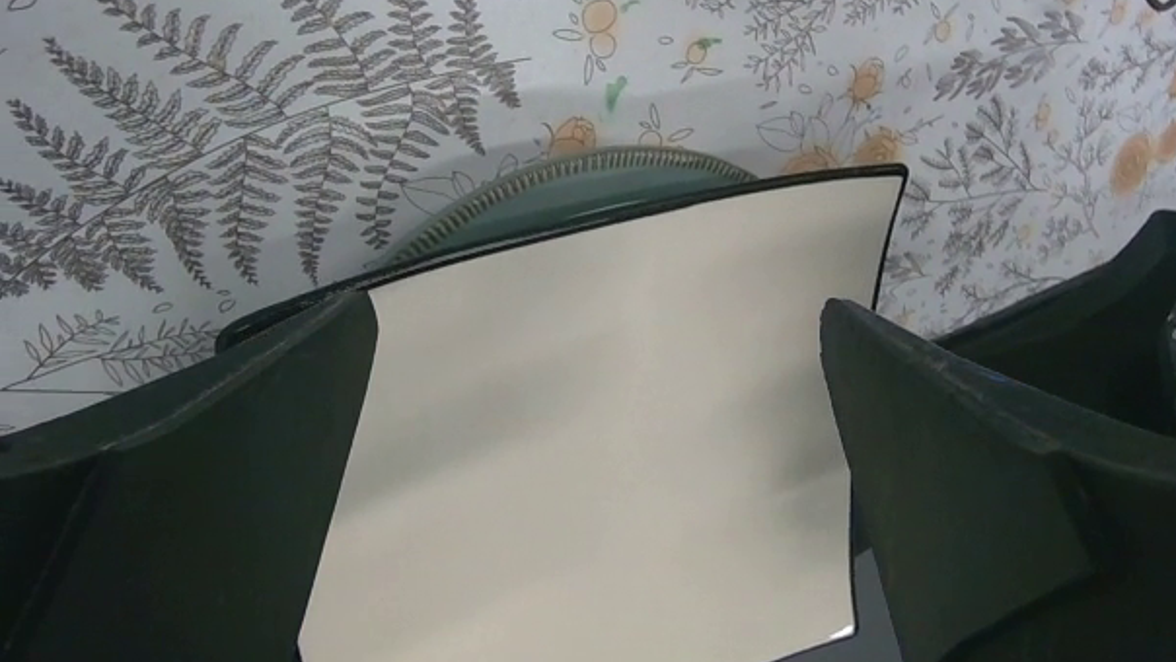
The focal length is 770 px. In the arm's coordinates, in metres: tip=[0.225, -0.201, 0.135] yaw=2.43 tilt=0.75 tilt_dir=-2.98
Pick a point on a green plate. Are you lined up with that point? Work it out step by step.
Green plate: pixel (550, 195)
Where the gripper would land if lowered vertically: (461, 213)
Error right in the image ≈ 0.026 m
Error up in the image ≈ 0.002 m
Image right, in the arm's axes = (cos(yaw), sin(yaw)) = (cos(2.43), sin(2.43)) = (-0.757, 0.653)
Image up, in the arm's axes = (-sin(yaw), cos(yaw)) = (-0.653, -0.757)
Move = error right × image right + error up × image up = 0.026 × (-0.757, 0.653) + 0.002 × (-0.653, -0.757) = (-0.021, 0.015) m
New position = tip + move = (0.225, -0.201) + (-0.021, 0.015) = (0.204, -0.186) m
Length of the move = √((-0.021)² + 0.015²) = 0.026 m
Lined up (within 0.02 m)? 0.026 ≥ 0.02, so no
